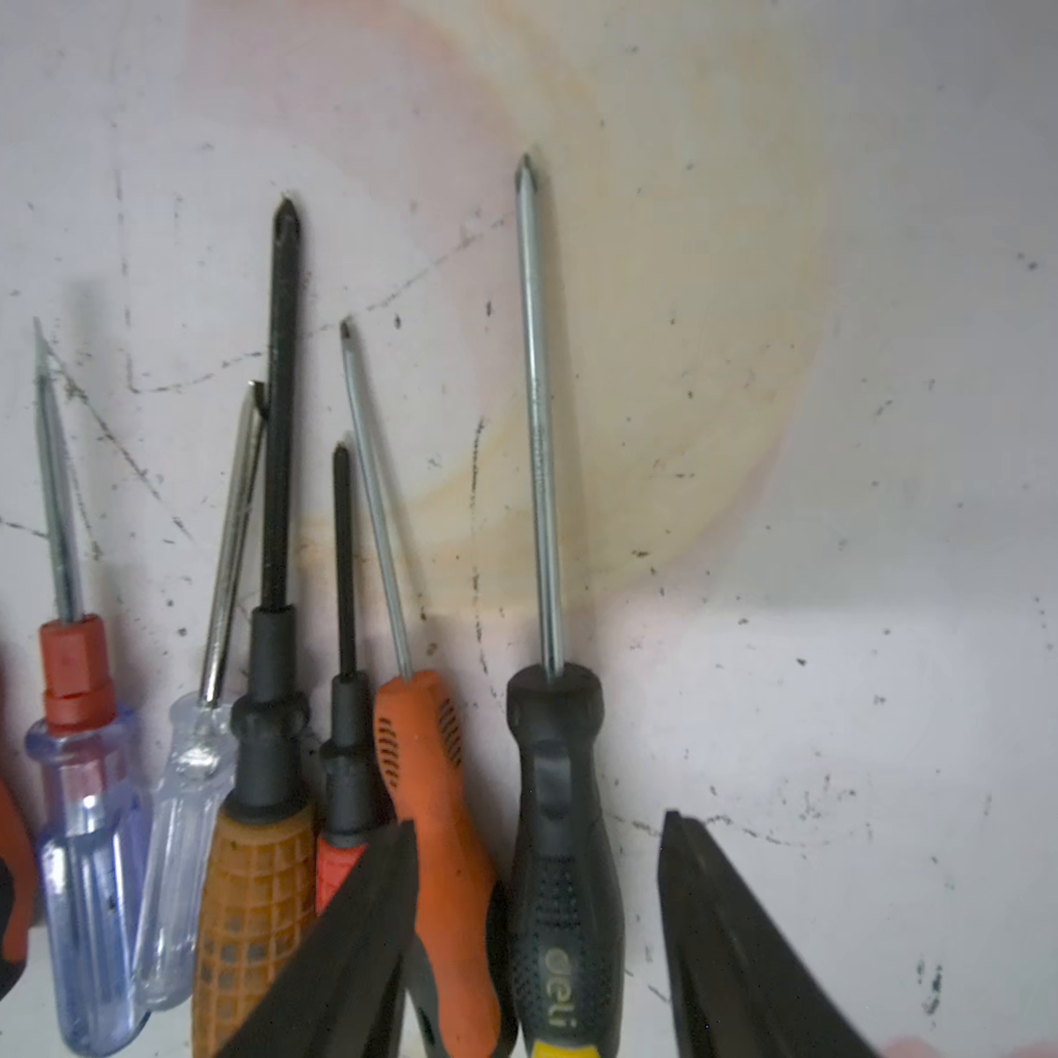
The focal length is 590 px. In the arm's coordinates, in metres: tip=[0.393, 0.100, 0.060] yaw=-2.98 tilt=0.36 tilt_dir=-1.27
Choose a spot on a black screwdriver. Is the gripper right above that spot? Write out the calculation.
Black screwdriver: pixel (560, 823)
Going straight down, the gripper lands at: (541, 768)
Gap right in the picture ≈ 0.004 m
Gap up in the picture ≈ -0.011 m
Picture right, in the arm's axes = (cos(yaw), sin(yaw)) = (cos(-2.98), sin(-2.98)) = (-0.987, -0.161)
Picture up, in the arm's axes = (-sin(yaw), cos(yaw)) = (0.161, -0.987)
Move = gap right * picture right + gap up * picture up = 0.004 * (-0.987, -0.161) + (-0.011) * (0.161, -0.987) = (-0.006, 0.010) m
Target = tip + move = (0.393, 0.100) + (-0.006, 0.010) = (0.387, 0.110) m
Distance to move = sqrt((-0.006)^2 + 0.010^2) = 0.012 m
Lined up (within 0.02 m)? 0.012 < 0.02, so yes
